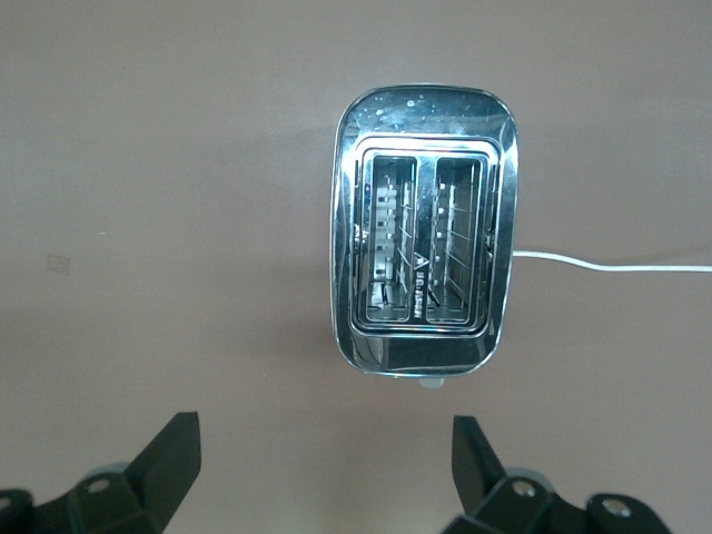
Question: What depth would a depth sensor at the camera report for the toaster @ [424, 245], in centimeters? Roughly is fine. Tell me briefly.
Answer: Looks like 36 cm.

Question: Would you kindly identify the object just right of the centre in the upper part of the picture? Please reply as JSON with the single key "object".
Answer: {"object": "toaster"}

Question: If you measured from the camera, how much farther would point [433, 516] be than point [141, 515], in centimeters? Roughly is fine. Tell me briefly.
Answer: Roughly 53 cm.

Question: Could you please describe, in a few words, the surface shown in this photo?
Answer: A plain, greyish-beige flat surface

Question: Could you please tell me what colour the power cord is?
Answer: The power cord is white.

